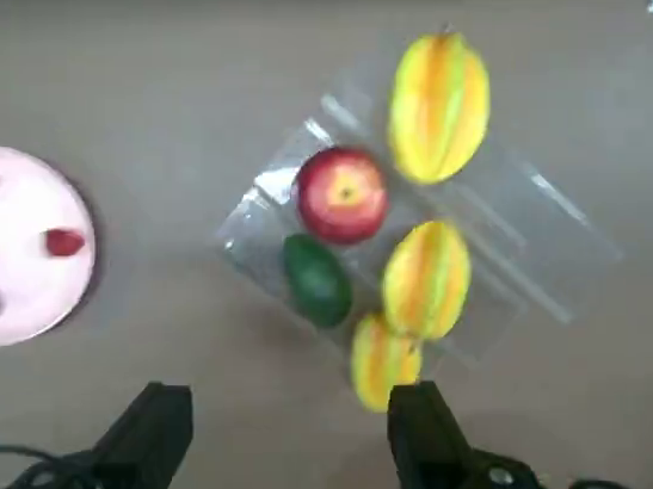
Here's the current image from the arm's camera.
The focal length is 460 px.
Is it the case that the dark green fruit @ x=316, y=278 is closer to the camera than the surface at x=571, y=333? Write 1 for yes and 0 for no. 1
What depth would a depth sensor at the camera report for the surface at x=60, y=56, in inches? The scene depth at the surface at x=60, y=56 is 18.3 in.
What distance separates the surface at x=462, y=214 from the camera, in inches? The surface at x=462, y=214 lies at roughly 21.2 in from the camera.
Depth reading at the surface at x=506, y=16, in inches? From the lens, the surface at x=506, y=16 is about 20.6 in away.
